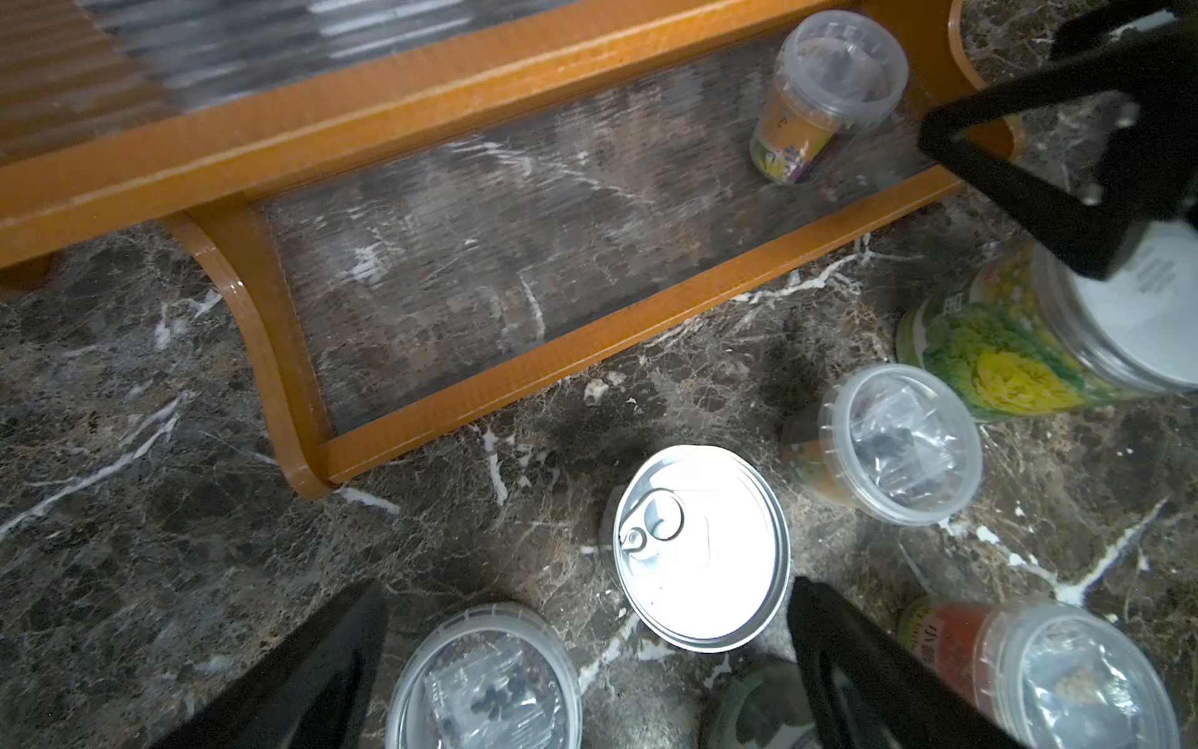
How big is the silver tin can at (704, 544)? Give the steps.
True size: about 7.4 cm
Opposite edges: (637, 612), (765, 484)
Size in pixels = sqrt((765 - 637)^2 + (612 - 484)^2) = 181 px
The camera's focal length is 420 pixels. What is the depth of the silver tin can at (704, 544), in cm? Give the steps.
Depth = focal length * true size / size in pixels = 420 * 7.4 / 181 = 17.2 cm
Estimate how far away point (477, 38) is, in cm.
11.3
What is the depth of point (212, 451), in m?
0.225
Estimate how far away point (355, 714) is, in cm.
8.3
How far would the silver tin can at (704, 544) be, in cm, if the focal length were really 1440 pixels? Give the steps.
Depth = focal length * true size / size in pixels = 1440 * 7.4 / 181 = 58.9 cm
